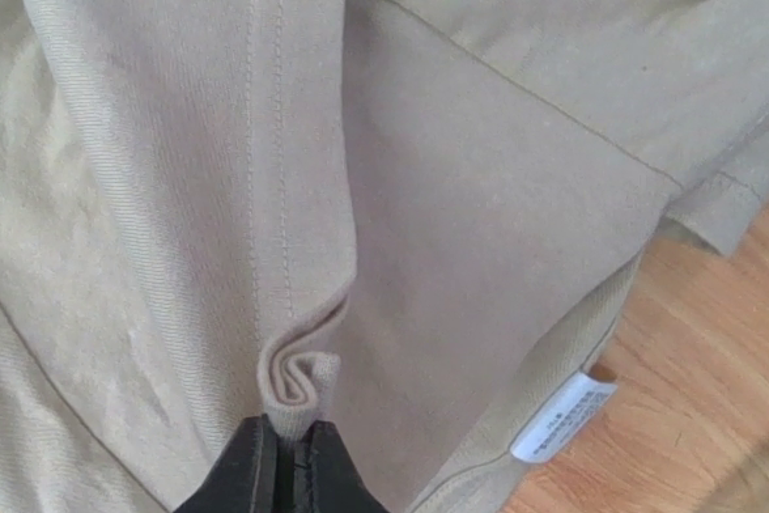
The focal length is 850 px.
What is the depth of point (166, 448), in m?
0.273
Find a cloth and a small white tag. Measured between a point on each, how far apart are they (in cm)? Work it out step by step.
Cloth: pixel (481, 63), depth ~ 23.0 cm
Small white tag: pixel (574, 403), depth ~ 25.2 cm
Difference in the image plane ~ 10.0 cm
Depth difference = 25.2 - 23.0 = 2.2 cm
Distance = sqrt(difference in the image plane**2 + depth difference**2) = sqrt(10.0**2 + 2.2**2) = 10.2 cm
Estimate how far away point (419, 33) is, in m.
0.230
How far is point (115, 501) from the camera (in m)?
0.279
